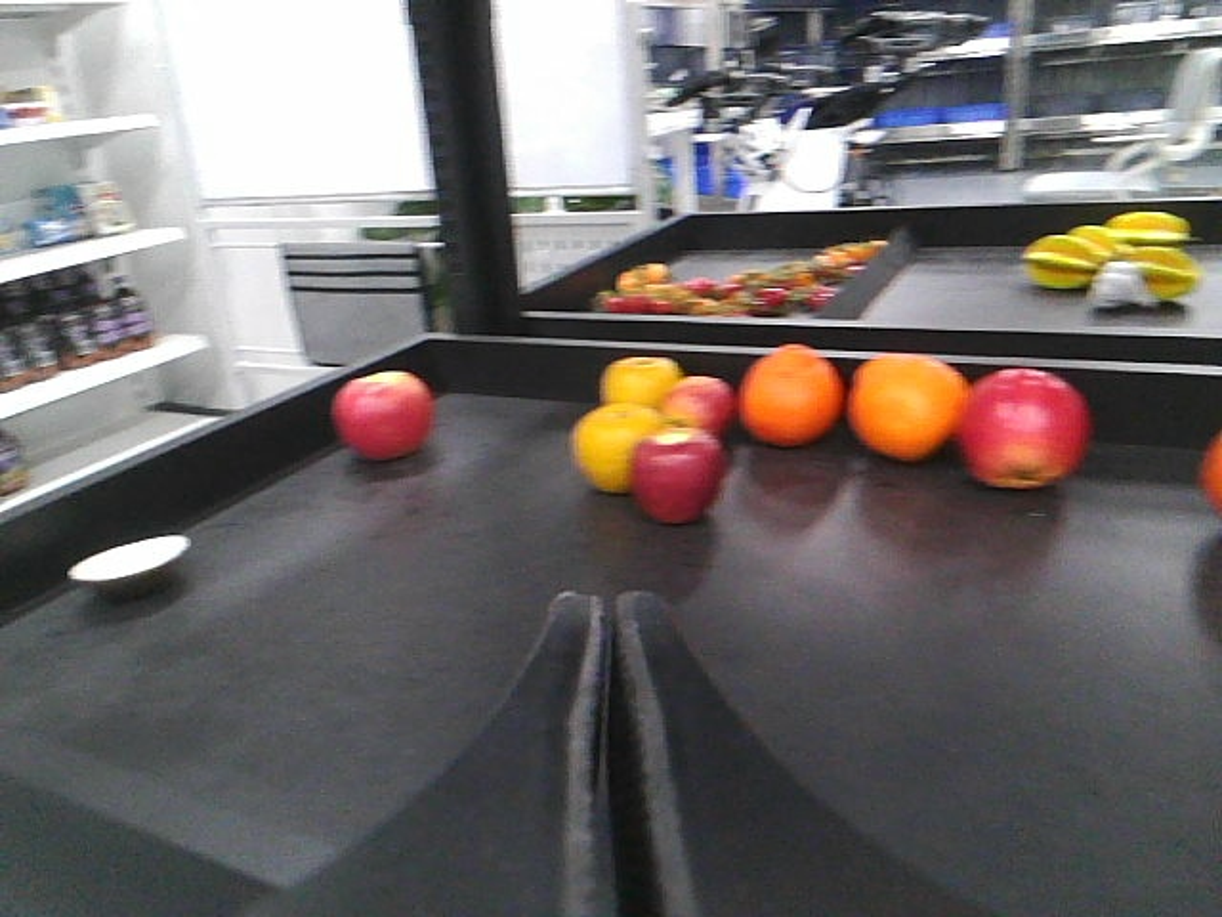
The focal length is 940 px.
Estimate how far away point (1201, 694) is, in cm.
52.8
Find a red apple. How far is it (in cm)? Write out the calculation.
Location: (1024, 428)
Opposite edges: (1024, 369), (1024, 488)
Size in the image = 488 − 369 = 119 px
True size ≈ 9.6 cm
Depth = focal length × true size ÷ size in the image = 940 × 9.6 ÷ 119 = 75.8 cm
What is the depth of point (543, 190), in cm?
184.4
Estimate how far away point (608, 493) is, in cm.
85.4
